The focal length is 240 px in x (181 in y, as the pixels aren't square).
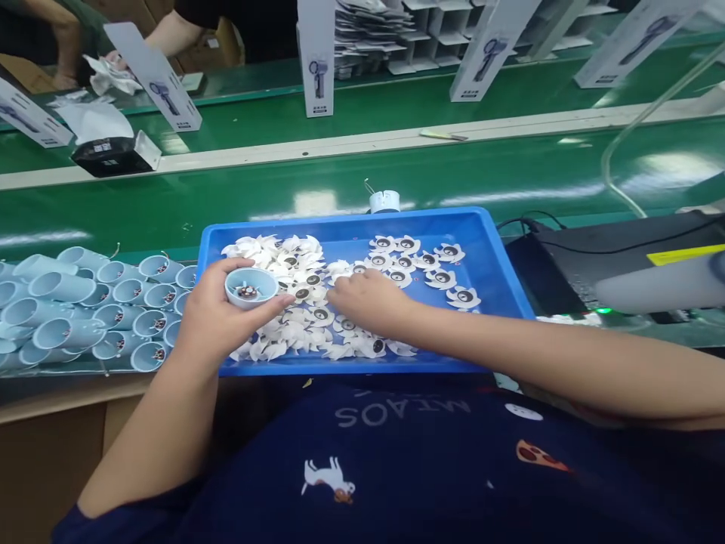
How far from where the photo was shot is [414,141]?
0.605 metres

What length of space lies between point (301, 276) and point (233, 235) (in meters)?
0.156

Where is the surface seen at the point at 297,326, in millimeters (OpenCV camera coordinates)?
(-96, 106, 337)

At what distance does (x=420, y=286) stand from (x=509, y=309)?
4.64 inches

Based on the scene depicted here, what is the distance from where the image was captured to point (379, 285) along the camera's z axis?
0.942ft

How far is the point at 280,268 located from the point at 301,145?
1.516 ft

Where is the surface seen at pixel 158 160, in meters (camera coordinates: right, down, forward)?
(-0.525, -0.385, 0.519)

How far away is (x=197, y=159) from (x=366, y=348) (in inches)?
28.83

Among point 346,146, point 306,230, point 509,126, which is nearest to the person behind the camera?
point 306,230

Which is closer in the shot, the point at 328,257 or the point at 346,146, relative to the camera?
the point at 328,257

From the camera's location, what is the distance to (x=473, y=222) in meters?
0.415

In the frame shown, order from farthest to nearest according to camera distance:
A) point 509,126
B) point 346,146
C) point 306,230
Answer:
point 509,126 > point 346,146 > point 306,230

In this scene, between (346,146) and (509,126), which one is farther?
(509,126)

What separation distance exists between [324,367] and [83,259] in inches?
19.35

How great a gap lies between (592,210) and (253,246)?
65.0cm

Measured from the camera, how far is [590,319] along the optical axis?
1.571 ft

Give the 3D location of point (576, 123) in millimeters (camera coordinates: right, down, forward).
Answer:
(472, -448, 672)

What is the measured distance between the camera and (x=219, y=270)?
0.198 m

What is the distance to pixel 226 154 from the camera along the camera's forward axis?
57.3cm

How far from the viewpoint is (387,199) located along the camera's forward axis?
18.05 inches

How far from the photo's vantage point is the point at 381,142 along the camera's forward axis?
1.953 ft

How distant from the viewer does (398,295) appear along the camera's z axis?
27.4cm
